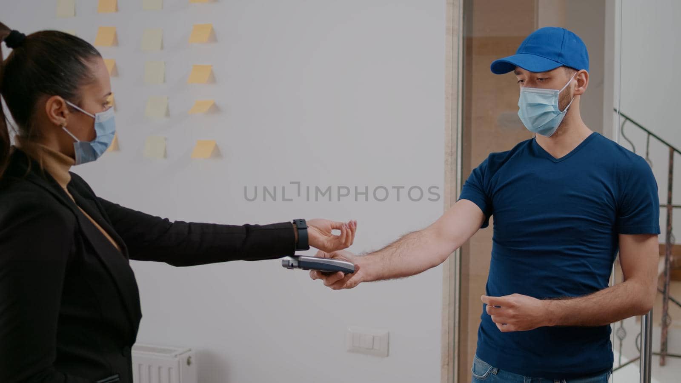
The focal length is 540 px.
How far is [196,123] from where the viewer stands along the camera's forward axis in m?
2.50

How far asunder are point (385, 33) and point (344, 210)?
75cm

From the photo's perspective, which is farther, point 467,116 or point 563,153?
point 467,116

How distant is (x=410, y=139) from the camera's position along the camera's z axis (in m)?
2.21

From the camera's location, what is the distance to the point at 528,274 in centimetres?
132

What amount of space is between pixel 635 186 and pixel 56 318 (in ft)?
3.97

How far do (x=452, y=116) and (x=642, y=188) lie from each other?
99 centimetres

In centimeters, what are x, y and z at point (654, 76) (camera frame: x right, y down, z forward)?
(101, -37, 175)

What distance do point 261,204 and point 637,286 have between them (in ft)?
5.21

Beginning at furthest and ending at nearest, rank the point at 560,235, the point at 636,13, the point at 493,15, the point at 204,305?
1. the point at 204,305
2. the point at 493,15
3. the point at 636,13
4. the point at 560,235

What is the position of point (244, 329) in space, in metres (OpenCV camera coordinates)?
(-0.44, 0.63, 2.49)

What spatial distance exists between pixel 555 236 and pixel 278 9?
1.61 meters

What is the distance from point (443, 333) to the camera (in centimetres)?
219

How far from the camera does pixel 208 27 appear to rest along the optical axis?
2.43m

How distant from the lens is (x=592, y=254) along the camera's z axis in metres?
1.28

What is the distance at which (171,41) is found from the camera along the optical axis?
2.53m

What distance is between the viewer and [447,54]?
2.14 m

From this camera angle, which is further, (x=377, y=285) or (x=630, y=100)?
(x=377, y=285)

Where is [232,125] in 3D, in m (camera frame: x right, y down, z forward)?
(-0.49, -0.30, 2.46)

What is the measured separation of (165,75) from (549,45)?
1792 mm

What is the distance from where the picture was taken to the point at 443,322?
219 cm

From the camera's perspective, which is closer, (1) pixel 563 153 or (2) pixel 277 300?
(1) pixel 563 153

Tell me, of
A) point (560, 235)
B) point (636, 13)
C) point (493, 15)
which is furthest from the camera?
point (493, 15)
